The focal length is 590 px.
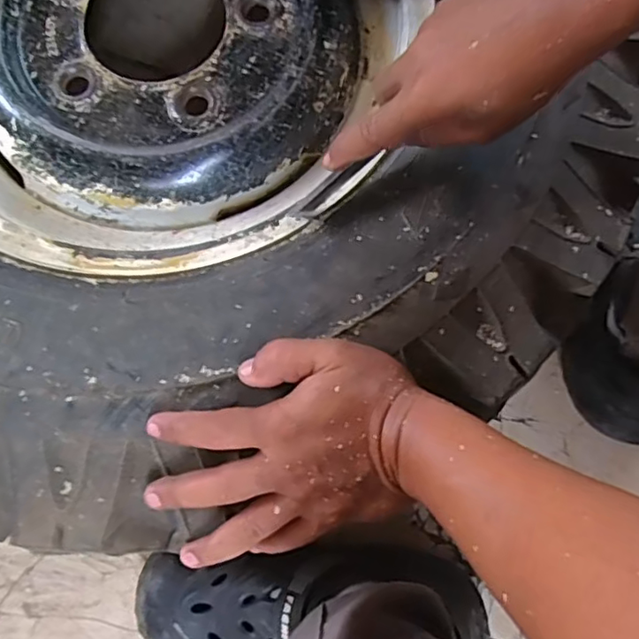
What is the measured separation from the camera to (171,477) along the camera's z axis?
0.350m

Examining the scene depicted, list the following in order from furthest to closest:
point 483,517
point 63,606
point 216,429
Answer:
point 63,606 > point 216,429 > point 483,517

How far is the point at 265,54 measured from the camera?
0.467 m

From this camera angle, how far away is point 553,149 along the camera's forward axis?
0.390 meters

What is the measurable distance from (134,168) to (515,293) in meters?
0.285

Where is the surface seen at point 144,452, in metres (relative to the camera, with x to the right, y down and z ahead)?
(-0.103, 0.078, 0.356)

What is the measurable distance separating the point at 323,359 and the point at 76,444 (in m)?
0.156

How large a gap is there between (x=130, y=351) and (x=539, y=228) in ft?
0.892

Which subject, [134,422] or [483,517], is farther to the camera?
[134,422]

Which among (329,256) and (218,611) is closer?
(329,256)

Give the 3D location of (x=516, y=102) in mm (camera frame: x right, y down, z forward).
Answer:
(104, -115, 305)

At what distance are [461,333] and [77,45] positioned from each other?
0.381 meters

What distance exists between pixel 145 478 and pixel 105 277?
5.37 inches

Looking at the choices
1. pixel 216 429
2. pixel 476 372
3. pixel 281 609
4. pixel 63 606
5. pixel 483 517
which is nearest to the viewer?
pixel 483 517

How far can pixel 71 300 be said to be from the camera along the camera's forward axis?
1.265ft

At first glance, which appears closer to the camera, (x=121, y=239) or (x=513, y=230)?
(x=513, y=230)

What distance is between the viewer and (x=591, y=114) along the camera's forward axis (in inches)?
15.82

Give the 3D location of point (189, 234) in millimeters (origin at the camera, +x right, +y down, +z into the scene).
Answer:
(-101, -66, 458)

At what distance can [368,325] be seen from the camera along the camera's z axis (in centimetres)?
36.4

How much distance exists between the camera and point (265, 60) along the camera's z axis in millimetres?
466

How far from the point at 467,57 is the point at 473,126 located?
37 mm

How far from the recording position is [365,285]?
1.215 feet

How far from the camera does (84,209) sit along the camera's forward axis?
464mm
